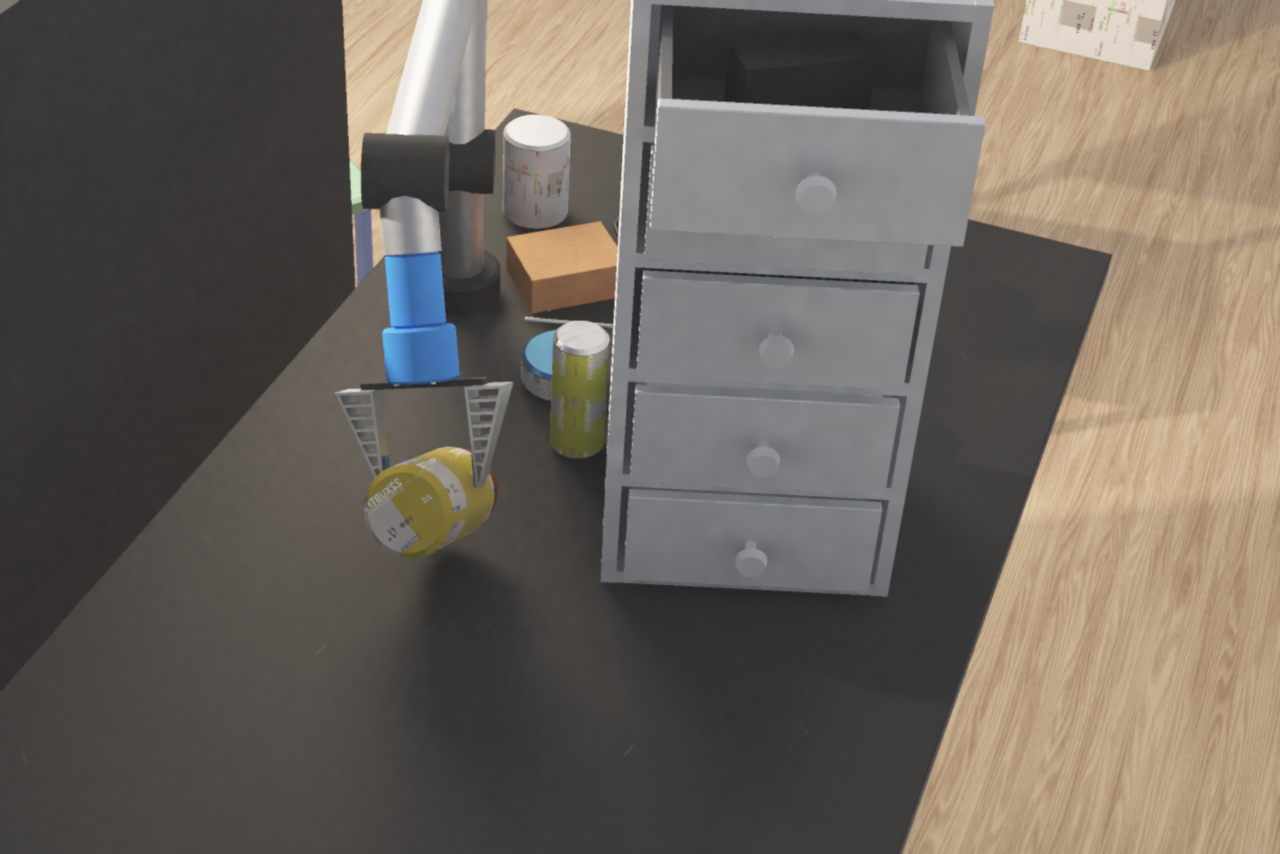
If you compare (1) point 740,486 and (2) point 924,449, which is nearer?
(1) point 740,486

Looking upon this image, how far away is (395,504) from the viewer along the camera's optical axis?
170.7 cm

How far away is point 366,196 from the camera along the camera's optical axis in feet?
5.613

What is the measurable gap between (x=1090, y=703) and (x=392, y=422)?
1.461 m

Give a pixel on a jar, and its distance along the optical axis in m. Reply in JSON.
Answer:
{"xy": [427, 503], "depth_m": 1.699}

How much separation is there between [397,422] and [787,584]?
0.438 m

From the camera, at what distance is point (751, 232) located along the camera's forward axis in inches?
54.96

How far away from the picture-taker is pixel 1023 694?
119.01 inches

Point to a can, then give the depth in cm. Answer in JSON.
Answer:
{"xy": [579, 389], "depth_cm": 187.9}

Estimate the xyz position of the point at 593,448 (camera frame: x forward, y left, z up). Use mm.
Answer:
(1932, 45, -21)

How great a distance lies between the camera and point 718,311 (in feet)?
5.251

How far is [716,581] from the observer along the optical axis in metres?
1.789

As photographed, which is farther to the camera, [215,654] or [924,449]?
[924,449]

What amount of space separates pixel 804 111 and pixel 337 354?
83.6 centimetres

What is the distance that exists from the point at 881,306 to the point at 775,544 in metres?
0.270

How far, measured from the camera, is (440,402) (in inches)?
78.60

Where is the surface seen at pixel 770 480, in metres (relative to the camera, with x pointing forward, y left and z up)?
(1.712, -0.112, -0.046)

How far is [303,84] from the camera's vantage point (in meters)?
2.426

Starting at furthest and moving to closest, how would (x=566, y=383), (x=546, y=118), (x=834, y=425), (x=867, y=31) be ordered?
(x=546, y=118) > (x=566, y=383) > (x=834, y=425) > (x=867, y=31)
